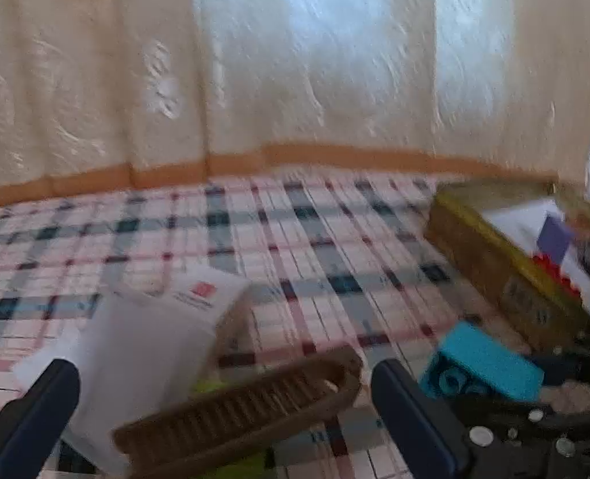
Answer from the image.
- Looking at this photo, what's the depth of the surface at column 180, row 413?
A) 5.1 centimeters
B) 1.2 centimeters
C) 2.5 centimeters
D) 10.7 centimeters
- D
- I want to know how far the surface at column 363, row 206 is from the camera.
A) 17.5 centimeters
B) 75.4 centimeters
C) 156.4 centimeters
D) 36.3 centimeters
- D
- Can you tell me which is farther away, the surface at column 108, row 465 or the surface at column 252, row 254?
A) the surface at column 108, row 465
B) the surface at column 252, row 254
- B
